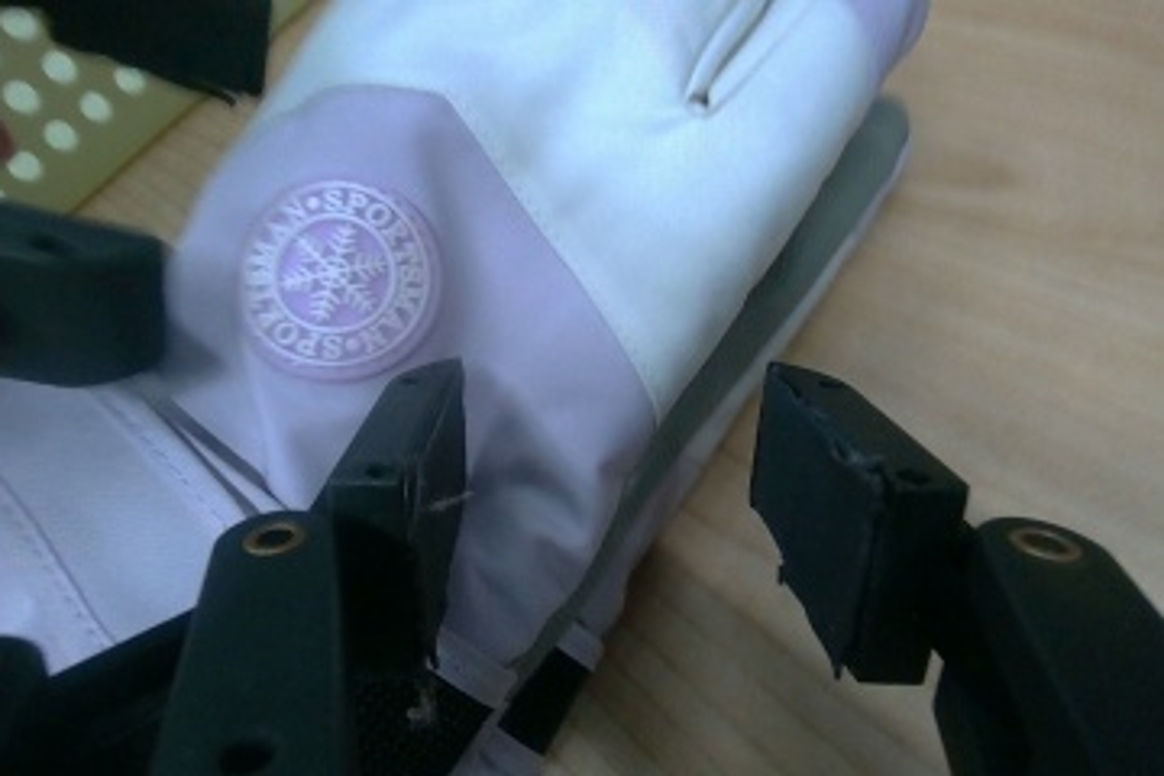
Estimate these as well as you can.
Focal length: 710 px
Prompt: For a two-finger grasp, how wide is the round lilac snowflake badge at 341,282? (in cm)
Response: I'd estimate 2.4 centimeters.

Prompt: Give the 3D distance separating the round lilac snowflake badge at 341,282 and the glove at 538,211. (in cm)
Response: Best guess: 2.7 centimeters.

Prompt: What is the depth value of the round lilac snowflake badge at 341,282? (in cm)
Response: 8.6 centimeters from the camera.

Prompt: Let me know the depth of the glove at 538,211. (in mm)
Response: 93 millimeters.

